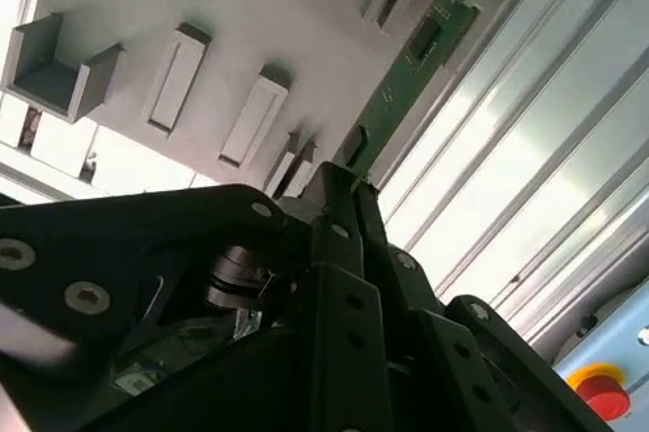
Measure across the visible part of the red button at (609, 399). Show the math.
Real span: about 2.9 cm
Edges: (589, 379), (624, 414)
Apparent span = sqrt((624 - 589)^2 + (414 - 379)^2) = 49 px
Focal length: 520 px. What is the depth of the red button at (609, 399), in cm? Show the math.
Distance = focal length * real span / apparent span = 520 * 2.9 / 49 = 30.8 cm
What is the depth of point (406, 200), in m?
0.32
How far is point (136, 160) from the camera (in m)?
0.32
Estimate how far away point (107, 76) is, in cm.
27.7
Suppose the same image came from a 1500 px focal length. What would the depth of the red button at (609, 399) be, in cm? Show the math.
Distance = focal length * real span / apparent span = 1500 * 2.9 / 49 = 88.8 cm
